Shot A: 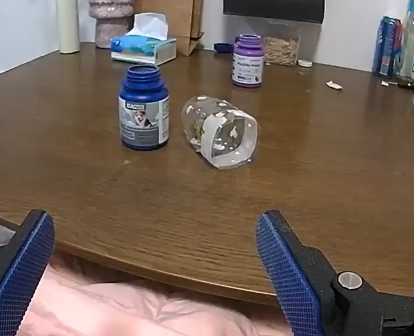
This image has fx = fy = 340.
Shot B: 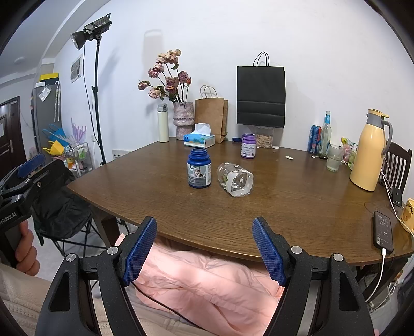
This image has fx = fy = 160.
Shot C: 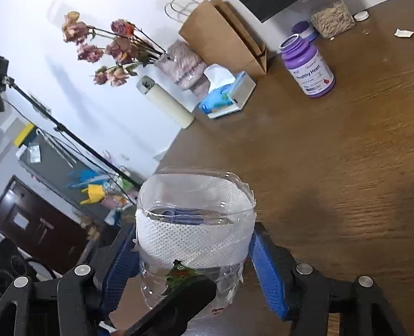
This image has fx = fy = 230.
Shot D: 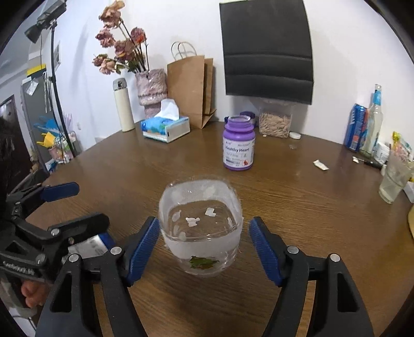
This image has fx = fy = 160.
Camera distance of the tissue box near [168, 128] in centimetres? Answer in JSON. {"value_cm": 43.1}
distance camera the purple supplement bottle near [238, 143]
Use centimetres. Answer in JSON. {"value_cm": 27.8}
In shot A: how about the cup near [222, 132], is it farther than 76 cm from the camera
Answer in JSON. {"value": false}
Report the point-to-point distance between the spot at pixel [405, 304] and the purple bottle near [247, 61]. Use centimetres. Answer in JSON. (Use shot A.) {"value_cm": 60.4}
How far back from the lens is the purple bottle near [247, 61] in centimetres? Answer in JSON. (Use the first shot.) {"value_cm": 62.9}
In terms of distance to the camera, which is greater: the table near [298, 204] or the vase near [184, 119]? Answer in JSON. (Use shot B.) {"value": "vase"}
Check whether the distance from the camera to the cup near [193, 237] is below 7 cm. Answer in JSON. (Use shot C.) {"value": false}
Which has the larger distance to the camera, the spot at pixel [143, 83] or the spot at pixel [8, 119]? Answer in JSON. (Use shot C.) {"value": "spot at pixel [8, 119]"}
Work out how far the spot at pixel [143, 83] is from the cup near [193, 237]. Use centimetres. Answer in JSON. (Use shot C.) {"value_cm": 70.3}
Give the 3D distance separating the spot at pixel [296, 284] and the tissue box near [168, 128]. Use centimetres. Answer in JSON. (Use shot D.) {"value_cm": 44.8}
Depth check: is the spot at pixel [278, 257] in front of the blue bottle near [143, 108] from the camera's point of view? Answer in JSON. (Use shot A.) {"value": true}
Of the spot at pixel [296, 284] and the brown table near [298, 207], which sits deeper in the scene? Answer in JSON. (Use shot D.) {"value": "brown table near [298, 207]"}
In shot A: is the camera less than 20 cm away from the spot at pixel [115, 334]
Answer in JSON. {"value": false}
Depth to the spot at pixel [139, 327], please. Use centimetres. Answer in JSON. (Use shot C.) {"value_cm": 8.1}
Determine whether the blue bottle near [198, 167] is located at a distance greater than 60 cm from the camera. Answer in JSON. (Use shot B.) {"value": false}
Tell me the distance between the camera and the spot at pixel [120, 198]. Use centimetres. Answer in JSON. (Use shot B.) {"value_cm": 37.9}
